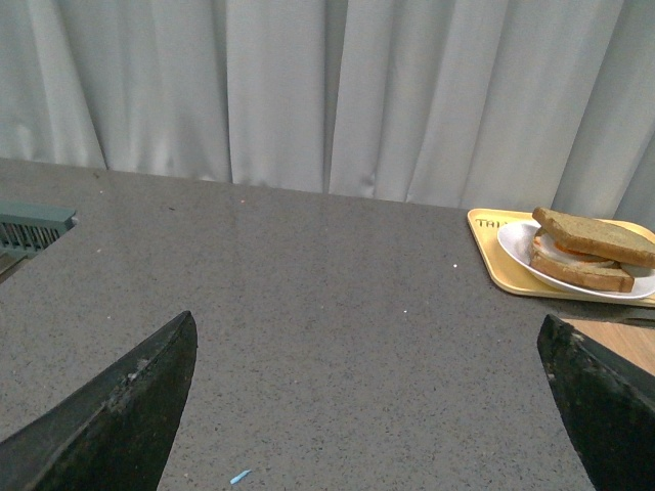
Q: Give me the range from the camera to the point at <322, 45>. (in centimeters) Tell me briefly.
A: From the viewpoint of this photo, the point at <322, 45> is 61.2 centimetres away.
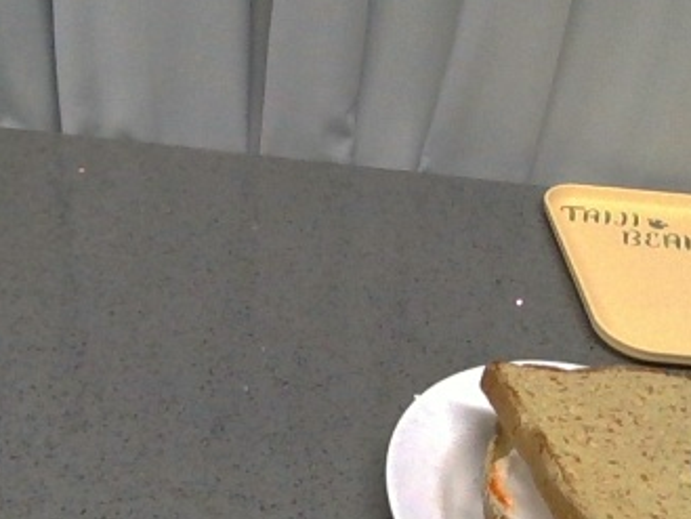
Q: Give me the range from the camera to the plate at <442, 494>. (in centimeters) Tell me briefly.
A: From the viewpoint of this photo, the plate at <442, 494> is 41.2 centimetres away.
